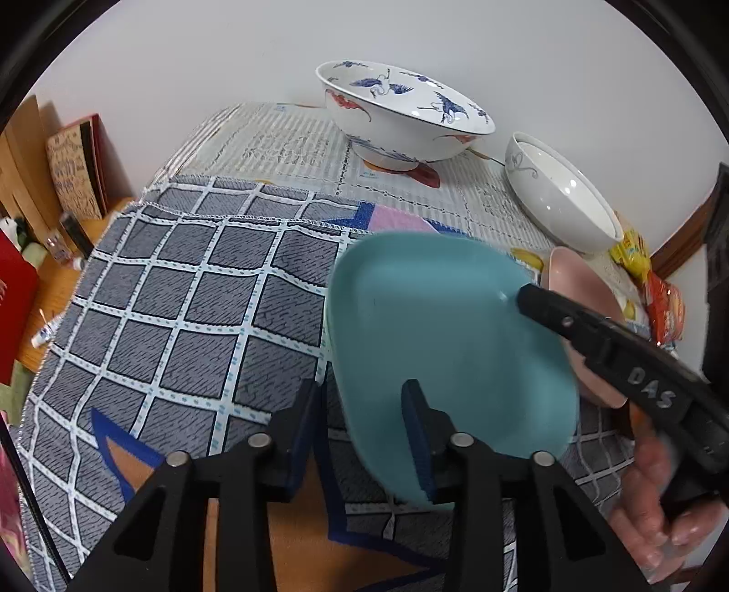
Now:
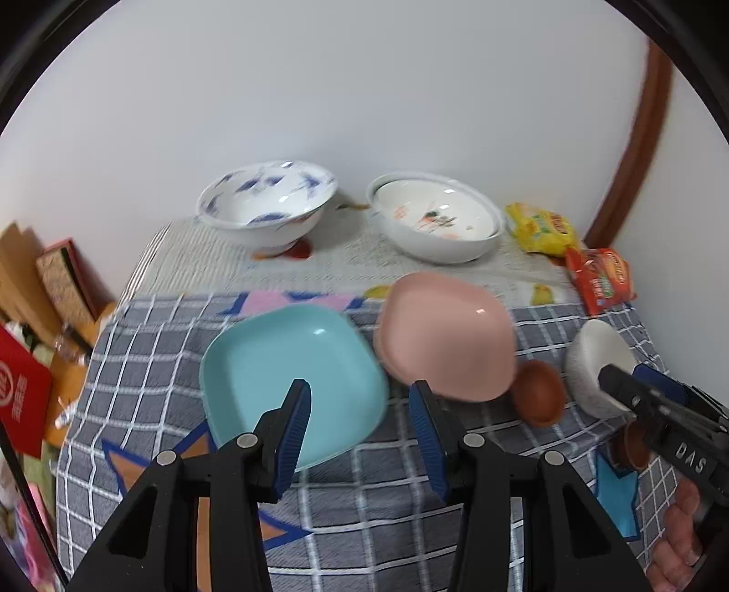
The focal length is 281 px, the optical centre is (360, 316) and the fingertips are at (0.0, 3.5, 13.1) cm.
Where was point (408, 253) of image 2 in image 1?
[536, 222]
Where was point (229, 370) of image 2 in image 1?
[360, 302]
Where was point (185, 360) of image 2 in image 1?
[276, 279]
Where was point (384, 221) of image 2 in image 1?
[534, 180]
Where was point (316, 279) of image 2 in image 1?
[455, 216]
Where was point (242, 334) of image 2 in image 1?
[384, 252]
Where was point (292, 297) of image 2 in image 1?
[435, 227]
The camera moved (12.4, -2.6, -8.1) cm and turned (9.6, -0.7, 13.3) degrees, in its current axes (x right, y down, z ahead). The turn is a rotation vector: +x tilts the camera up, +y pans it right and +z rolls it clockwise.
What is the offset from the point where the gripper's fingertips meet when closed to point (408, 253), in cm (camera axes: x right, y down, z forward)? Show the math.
Match in image 1: (536, 222)
Lens distortion: too large to triangulate
Estimated depth ≈ 35.1 cm
Right of the camera ≈ 6.2 cm
Down from the camera ≈ -8.2 cm
From the fingertips = (right, down, depth) − fingertips = (6.2, -8.2, 35.1) − (0.0, 3.5, 13.1) = (6.2, -11.7, 22.0) cm
Between the fingers? no
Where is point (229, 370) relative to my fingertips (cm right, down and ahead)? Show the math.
Match in image 1: (360, 302)
Lens distortion: too large to triangulate
Estimated depth ≈ 23.3 cm
Right of the camera ≈ -11.9 cm
Down from the camera ≈ 4.9 cm
From the fingertips = (right, down, depth) − fingertips = (-11.9, 4.9, 23.3) − (0.0, 3.5, 13.1) = (-11.9, 1.4, 10.2) cm
Between the fingers? no
